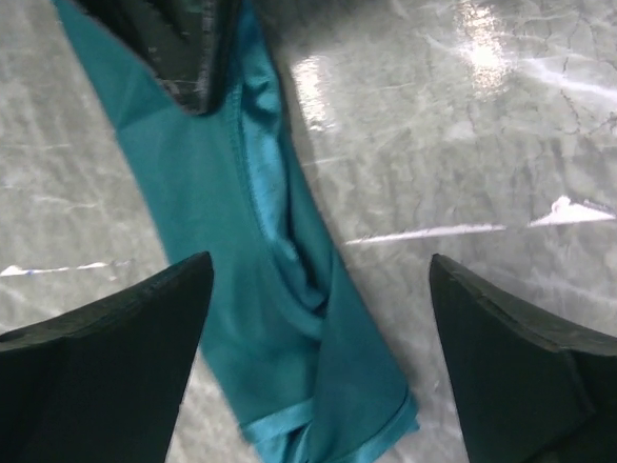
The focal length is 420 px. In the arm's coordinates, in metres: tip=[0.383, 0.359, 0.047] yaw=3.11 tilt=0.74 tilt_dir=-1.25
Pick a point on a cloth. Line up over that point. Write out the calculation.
Cloth: pixel (305, 368)
Spot straight below the gripper: (343, 243)
Offset right in the picture ≈ -0.014 m
Offset up in the picture ≈ -0.055 m
Picture right, in the arm's axes = (cos(yaw), sin(yaw)) = (cos(3.11), sin(3.11)) = (-1.000, 0.032)
Picture up, in the arm's axes = (-sin(yaw), cos(yaw)) = (-0.032, -1.000)
Move = offset right · picture right + offset up · picture up = -0.014 · (-1.000, 0.032) + (-0.055) · (-0.032, -1.000) = (0.016, 0.055) m
Target = tip + move = (0.383, 0.359) + (0.016, 0.055) = (0.399, 0.414) m
Length of the move = √(0.016² + 0.055²) = 0.057 m
Lined up before moving (within 0.02 m)? 0.057 ≥ 0.02, so no
